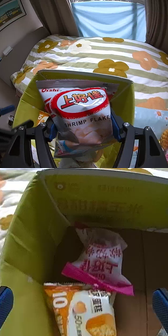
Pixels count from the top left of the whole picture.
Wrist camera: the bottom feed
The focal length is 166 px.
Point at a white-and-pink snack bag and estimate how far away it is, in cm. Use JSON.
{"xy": [102, 262], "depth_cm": 23.5}
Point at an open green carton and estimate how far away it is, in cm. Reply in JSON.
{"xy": [27, 249], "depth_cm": 20.6}
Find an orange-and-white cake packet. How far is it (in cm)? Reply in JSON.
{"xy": [89, 324], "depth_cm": 19.4}
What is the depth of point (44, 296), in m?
0.24
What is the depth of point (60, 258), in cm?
29.7
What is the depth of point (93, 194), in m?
0.25
